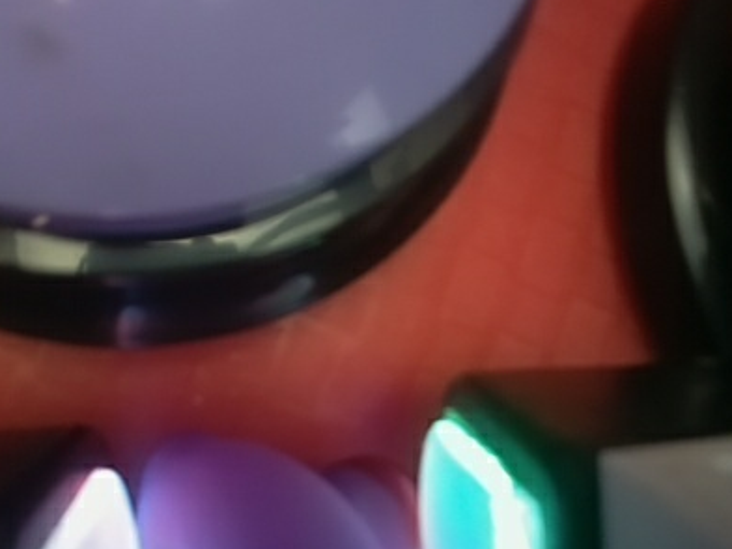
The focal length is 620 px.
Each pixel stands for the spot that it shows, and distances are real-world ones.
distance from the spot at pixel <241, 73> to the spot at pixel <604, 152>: 6.3 centimeters.
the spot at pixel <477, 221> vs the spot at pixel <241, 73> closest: The spot at pixel <241, 73>.
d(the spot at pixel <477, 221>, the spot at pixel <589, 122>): 2.2 centimeters.
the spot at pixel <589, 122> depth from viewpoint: 8.7 centimeters.
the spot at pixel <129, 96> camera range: 3.6 centimeters.
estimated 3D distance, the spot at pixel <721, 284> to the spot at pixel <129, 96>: 6.6 centimeters.
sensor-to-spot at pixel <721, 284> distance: 7.2 centimeters.
